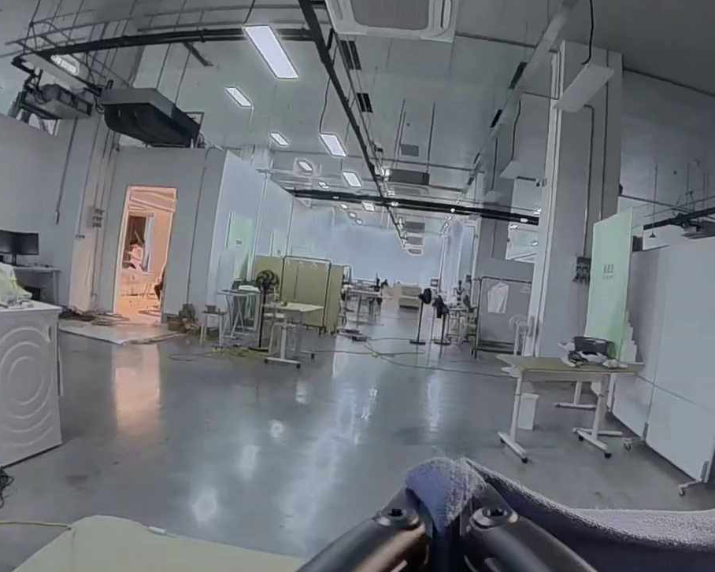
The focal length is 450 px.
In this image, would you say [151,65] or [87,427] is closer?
[87,427]

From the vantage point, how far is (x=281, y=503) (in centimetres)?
223.6

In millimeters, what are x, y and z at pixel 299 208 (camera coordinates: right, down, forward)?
(-1022, -1339, 7714)

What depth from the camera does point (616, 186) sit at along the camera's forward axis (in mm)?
5558

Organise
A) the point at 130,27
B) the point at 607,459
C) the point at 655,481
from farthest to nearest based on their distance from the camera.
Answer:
the point at 130,27, the point at 607,459, the point at 655,481

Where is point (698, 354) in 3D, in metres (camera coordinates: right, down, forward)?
(2.400, 0.500, 2.536)

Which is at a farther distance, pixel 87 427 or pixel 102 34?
pixel 102 34

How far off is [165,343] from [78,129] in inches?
154.87

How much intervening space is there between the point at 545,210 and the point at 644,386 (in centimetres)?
335.7

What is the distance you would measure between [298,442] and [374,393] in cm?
167.2

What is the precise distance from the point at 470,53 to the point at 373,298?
4.309 meters

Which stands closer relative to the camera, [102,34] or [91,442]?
[91,442]

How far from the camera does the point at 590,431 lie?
11.620ft

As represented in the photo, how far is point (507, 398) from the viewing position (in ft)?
15.684

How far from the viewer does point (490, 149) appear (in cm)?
747.0

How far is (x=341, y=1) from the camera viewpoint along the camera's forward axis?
9.890ft

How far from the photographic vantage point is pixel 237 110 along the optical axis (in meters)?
7.541

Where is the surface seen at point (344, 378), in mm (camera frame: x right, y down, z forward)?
(-171, 1089, 5276)

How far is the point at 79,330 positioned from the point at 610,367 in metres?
6.503

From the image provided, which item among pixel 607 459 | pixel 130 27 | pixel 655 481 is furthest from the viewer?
pixel 130 27

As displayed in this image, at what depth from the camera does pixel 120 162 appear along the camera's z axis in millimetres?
7086

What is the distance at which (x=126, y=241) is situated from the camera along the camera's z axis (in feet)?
23.506

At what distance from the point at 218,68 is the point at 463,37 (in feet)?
13.524
